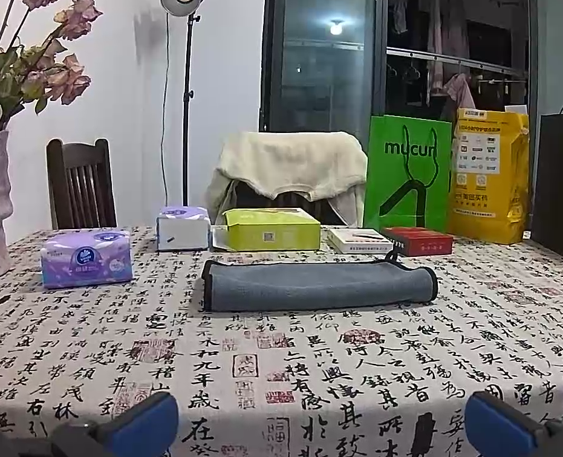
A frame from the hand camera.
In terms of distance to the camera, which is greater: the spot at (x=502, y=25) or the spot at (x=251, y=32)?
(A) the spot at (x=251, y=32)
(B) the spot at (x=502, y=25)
B

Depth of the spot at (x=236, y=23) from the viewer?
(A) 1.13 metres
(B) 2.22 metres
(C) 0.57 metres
B

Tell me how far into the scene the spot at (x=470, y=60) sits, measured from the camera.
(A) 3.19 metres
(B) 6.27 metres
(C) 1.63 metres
A

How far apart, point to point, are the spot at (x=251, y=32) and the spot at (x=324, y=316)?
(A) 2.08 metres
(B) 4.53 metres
A

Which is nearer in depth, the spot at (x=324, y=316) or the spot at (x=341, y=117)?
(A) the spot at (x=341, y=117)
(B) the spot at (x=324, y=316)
B

